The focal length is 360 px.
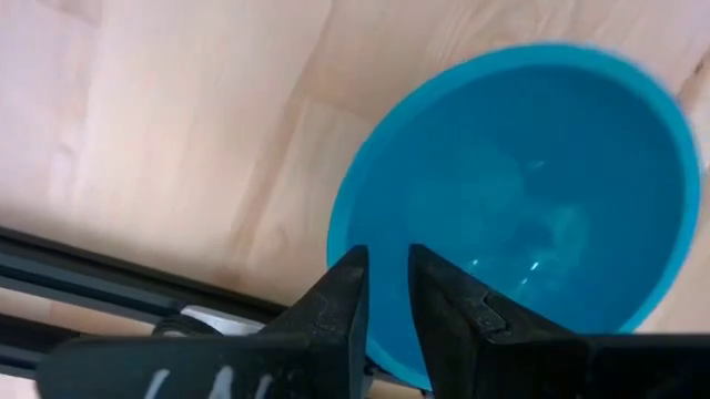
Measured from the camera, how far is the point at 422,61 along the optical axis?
178mm

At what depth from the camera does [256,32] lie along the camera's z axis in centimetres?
16.4

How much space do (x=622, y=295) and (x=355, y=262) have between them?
0.462 feet

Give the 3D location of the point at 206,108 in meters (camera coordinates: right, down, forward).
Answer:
(-0.072, -0.045, 0.170)

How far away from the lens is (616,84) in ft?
0.420

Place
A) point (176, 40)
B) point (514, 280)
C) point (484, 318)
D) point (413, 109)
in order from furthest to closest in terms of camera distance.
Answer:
1. point (514, 280)
2. point (176, 40)
3. point (413, 109)
4. point (484, 318)

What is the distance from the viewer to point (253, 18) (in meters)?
0.162

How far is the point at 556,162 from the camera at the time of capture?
17.0 cm

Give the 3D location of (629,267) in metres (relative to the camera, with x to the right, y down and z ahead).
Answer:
(0.124, 0.030, 0.162)

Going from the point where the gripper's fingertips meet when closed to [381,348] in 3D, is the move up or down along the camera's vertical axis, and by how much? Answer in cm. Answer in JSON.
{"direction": "down", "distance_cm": 4.1}

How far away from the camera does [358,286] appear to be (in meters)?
0.080

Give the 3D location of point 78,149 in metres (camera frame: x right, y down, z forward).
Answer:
(-0.132, -0.025, 0.167)

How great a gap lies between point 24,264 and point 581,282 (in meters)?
0.268

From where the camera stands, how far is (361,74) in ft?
0.578

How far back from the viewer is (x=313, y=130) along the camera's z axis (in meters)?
0.181

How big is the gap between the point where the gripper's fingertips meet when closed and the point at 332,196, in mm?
90

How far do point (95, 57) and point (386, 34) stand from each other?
13.1cm

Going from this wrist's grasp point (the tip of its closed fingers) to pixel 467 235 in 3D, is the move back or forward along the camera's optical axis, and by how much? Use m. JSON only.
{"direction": "forward", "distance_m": 0.080}

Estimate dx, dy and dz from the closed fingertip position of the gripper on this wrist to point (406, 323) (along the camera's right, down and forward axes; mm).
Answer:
(12, 37, 56)

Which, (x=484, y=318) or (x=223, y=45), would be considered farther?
(x=223, y=45)

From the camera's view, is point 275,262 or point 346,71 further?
point 275,262

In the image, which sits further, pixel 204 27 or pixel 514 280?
pixel 514 280

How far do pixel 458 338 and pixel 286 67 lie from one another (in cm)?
14.7

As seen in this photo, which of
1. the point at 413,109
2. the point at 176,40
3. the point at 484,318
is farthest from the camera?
the point at 176,40

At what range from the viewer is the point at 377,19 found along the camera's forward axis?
169 millimetres

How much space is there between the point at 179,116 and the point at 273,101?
45mm

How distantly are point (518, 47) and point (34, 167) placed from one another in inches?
8.44
